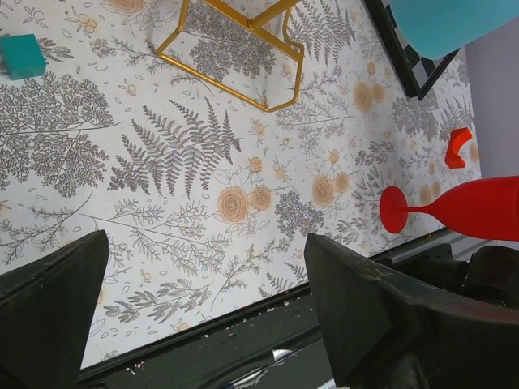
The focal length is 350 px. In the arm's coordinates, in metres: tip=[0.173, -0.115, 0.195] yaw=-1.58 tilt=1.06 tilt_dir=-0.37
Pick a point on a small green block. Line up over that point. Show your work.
Small green block: at (19, 49)
Where the gripper would land: (97, 234)
Offset right in the image: about -0.068 m
Offset up in the image: about 0.140 m
Image right, in the arm's axes = (cos(yaw), sin(yaw)) = (cos(-1.58), sin(-1.58)) = (-0.009, -1.000)
Image up, in the arm's axes = (-sin(yaw), cos(yaw)) = (1.000, -0.009)
Move = offset right * image right + offset up * image up = -0.068 * (-0.009, -1.000) + 0.140 * (1.000, -0.009) = (0.141, 0.067) m
New position = tip + move = (0.173, -0.115) + (0.141, 0.067) = (0.314, -0.048) m
Length of the move = sqrt(0.141^2 + 0.067^2) = 0.156 m
Lined up already (within 0.02 m)? 0.156 >= 0.02, so no
